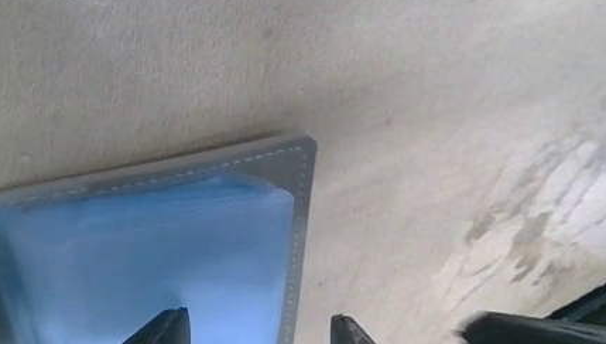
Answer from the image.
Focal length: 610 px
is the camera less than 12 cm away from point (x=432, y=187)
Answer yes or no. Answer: no
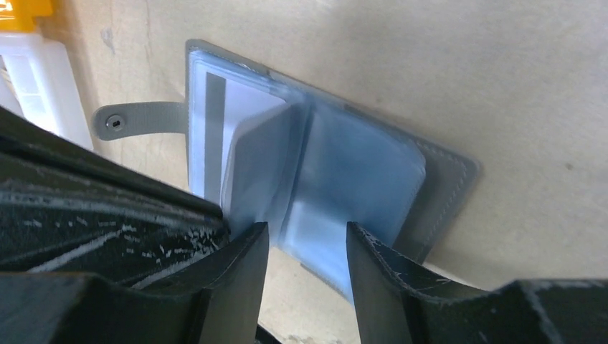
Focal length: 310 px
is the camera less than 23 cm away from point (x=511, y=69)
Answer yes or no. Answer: yes
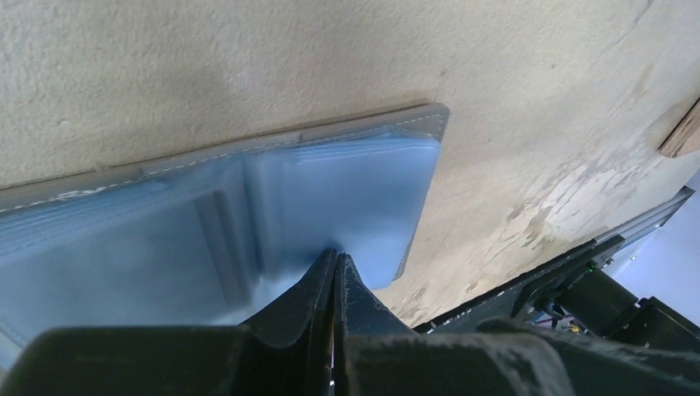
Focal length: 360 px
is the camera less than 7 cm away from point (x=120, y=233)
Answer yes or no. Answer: no
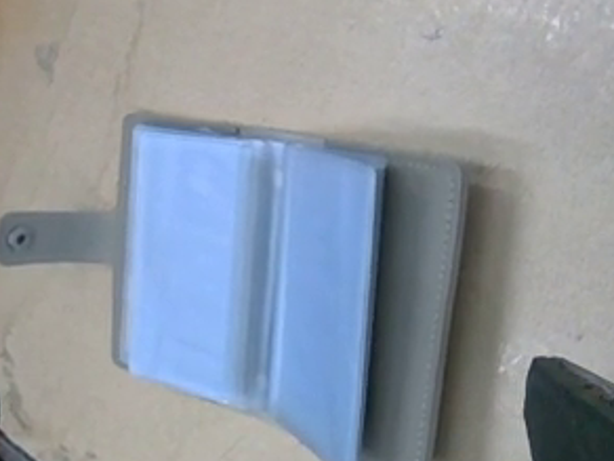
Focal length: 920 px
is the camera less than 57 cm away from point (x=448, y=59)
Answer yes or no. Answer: yes
